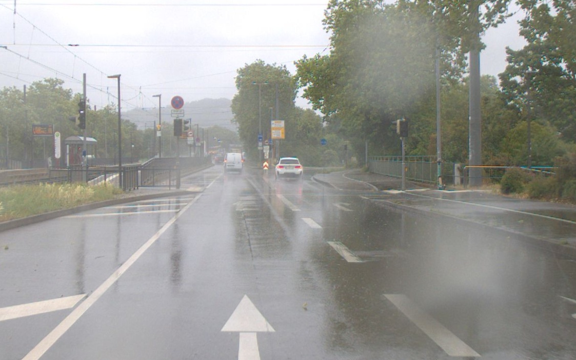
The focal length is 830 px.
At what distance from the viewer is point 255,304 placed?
8853mm

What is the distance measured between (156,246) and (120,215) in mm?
7607

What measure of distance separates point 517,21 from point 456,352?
617 inches

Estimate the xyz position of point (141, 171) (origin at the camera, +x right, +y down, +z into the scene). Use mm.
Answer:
(-6343, -362, 35749)

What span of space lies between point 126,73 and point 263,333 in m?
30.8

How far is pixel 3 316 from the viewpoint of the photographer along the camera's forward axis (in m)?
8.02

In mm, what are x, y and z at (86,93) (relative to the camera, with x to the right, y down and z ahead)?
(-8171, -3339, 33391)

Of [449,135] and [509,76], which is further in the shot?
[509,76]

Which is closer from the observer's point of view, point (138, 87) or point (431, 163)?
point (138, 87)

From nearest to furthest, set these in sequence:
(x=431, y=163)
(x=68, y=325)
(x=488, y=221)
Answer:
(x=68, y=325) < (x=488, y=221) < (x=431, y=163)

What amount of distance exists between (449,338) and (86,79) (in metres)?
28.3

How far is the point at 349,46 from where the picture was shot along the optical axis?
6490 centimetres

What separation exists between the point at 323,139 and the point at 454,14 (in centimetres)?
5633

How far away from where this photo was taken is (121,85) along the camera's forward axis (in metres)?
34.5

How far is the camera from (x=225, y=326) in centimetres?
767

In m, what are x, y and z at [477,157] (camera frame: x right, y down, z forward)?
(7.82, -0.90, 34.36)

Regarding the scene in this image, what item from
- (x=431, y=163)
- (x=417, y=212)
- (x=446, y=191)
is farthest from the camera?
(x=431, y=163)

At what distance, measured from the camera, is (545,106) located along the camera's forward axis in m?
47.3

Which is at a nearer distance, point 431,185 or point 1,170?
point 431,185

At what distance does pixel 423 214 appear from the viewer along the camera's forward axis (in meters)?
22.8

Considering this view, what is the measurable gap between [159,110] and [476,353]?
105ft

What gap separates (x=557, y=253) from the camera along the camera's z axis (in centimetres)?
1451

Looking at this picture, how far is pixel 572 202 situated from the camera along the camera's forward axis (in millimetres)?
23248
